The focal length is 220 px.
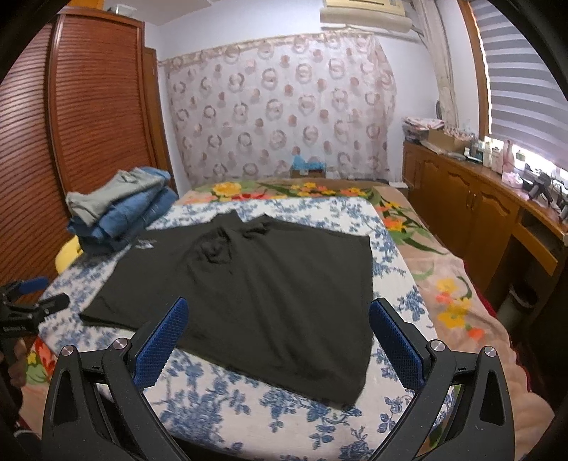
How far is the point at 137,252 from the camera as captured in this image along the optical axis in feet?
1.177

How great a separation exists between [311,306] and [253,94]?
212.5cm

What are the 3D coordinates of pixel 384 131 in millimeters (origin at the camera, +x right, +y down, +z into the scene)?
(1018, -1000, 1752)

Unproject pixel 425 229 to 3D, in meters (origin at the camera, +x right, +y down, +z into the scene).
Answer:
(0.679, -0.026, 0.842)

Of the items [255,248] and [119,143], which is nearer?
[255,248]

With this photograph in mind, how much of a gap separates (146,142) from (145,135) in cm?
4.8

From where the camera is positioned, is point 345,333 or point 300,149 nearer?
point 345,333

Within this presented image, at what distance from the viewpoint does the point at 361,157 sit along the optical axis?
1936 millimetres

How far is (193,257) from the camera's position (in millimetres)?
325

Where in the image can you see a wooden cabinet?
(475,208)

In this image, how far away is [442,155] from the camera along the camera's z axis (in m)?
1.195

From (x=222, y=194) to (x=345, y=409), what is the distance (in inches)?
54.55

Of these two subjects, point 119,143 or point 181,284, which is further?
point 119,143

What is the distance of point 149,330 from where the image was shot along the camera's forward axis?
74 mm

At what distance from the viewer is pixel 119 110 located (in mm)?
834

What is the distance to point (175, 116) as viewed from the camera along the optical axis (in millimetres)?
1914

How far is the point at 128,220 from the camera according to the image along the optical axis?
1.229ft

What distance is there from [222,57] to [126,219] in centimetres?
211.4
